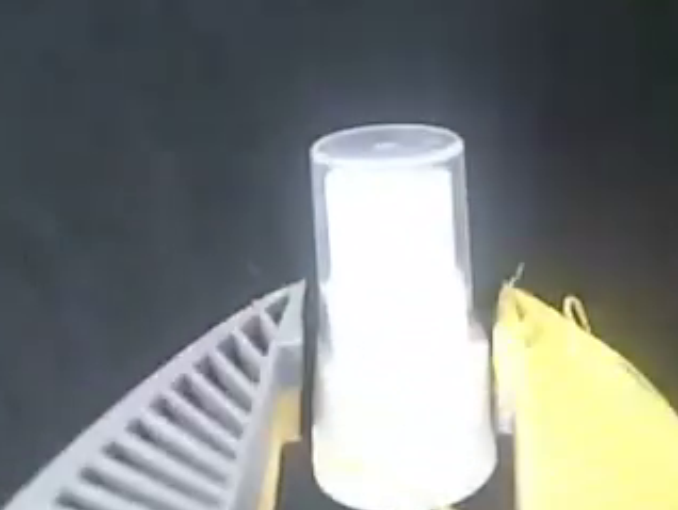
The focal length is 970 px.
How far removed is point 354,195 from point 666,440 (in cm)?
4.7

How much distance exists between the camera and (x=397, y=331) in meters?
0.123

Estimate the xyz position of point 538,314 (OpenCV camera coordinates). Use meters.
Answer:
(0.027, 0.008, 0.128)

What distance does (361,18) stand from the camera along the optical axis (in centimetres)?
17.4

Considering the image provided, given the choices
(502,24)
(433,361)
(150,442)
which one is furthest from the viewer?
(502,24)

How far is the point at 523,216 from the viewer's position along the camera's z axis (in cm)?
17.8

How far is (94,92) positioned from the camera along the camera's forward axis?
0.614ft

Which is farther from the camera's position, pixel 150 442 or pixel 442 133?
pixel 442 133

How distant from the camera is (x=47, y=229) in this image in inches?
7.73

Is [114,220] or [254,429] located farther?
[114,220]

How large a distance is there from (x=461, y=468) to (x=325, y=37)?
0.086 metres

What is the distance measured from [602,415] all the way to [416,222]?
3.3cm

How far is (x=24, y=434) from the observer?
210 mm

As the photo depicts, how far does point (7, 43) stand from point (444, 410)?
0.115 metres

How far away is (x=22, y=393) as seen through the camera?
208 mm

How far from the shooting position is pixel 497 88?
0.172 m

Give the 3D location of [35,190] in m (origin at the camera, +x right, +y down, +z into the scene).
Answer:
(-0.058, -0.013, 0.195)

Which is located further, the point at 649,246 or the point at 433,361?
the point at 649,246

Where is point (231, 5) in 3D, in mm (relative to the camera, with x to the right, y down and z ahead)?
(-20, -46, 178)

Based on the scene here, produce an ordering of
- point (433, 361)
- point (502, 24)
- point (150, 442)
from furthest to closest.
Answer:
point (502, 24), point (433, 361), point (150, 442)

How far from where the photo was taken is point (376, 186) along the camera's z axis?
12.1cm

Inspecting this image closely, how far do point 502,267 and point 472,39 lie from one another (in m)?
0.043

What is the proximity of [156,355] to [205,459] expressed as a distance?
10.2cm
